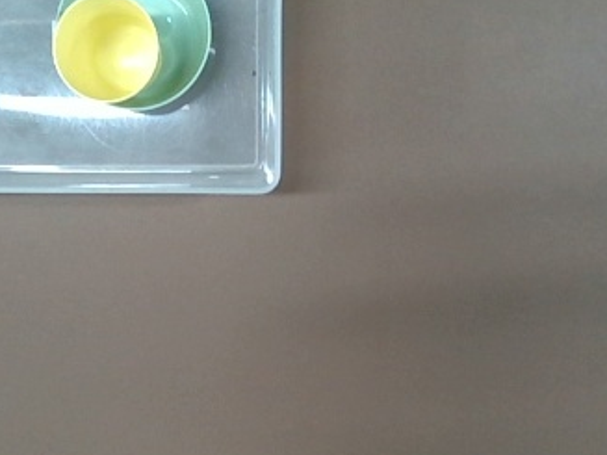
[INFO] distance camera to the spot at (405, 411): 64.5 cm
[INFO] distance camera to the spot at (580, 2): 61.1 cm
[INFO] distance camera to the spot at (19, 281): 60.8 cm
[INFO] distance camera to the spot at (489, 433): 65.2 cm
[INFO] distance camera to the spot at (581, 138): 62.5 cm
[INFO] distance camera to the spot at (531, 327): 64.3 cm
